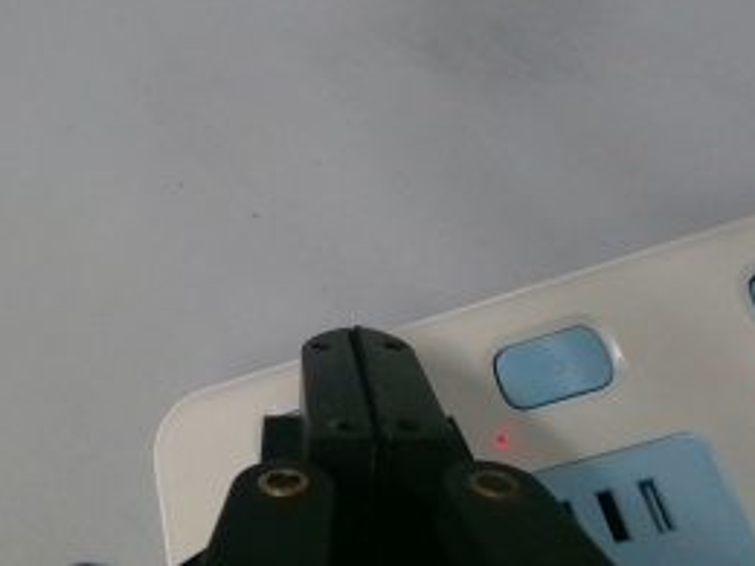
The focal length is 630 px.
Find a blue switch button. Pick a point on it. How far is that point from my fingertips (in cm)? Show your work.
Where the fingertips would meet: pixel (336, 370), depth ≈ 11.2 cm
Blue switch button: pixel (553, 367), depth ≈ 10.6 cm
Forward = object depth - fingertip depth = 10.6 - 11.2 = -0.6 cm
Right of the fingertips ≈ 3.6 cm
Down from the fingertips ≈ -0.1 cm
Straight-line distance = √(forward² + right² + down²) = √((-0.6)² + 3.6² + (-0.1)²) = 3.7 cm
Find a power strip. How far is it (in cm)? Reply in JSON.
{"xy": [686, 320], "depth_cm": 10.2}
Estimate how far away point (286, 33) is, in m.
0.18
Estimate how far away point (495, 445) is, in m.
0.10
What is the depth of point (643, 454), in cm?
9.7
